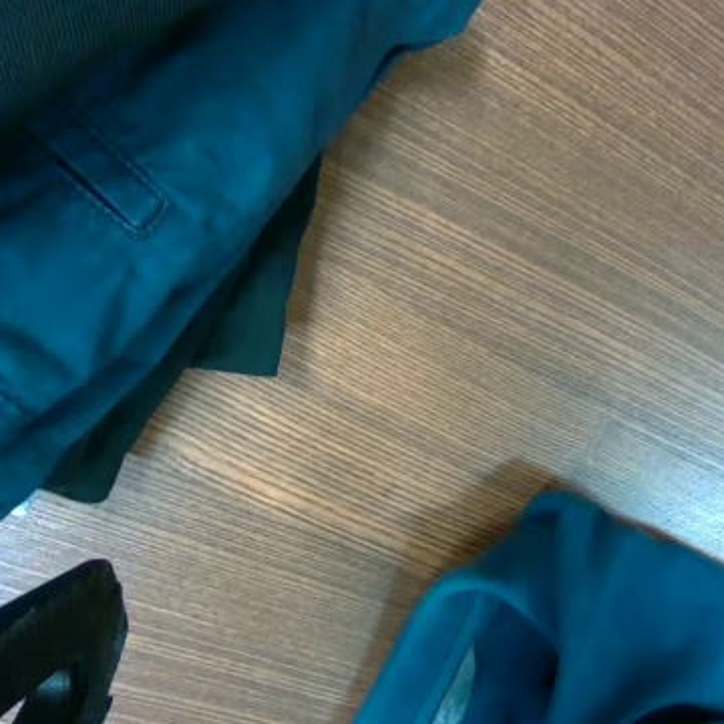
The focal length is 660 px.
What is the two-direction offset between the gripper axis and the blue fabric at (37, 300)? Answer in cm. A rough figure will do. Move the gripper 10 centimeters to the left and 1 centimeter up.
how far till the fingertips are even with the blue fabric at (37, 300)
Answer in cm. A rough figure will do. 8 centimeters in the pointing direction.
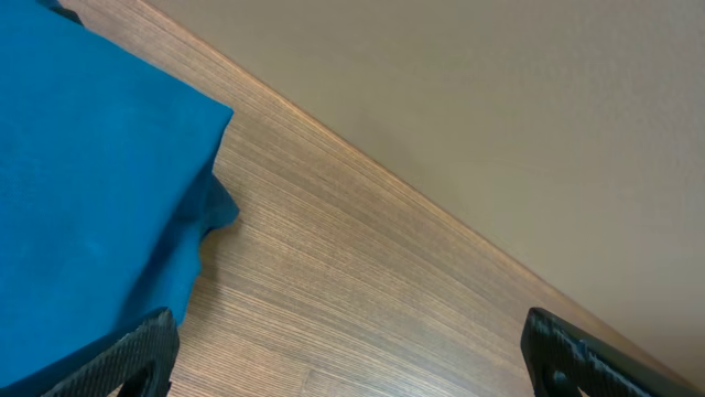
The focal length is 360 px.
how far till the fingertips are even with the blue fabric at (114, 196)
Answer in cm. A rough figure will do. 12 centimeters in the pointing direction.
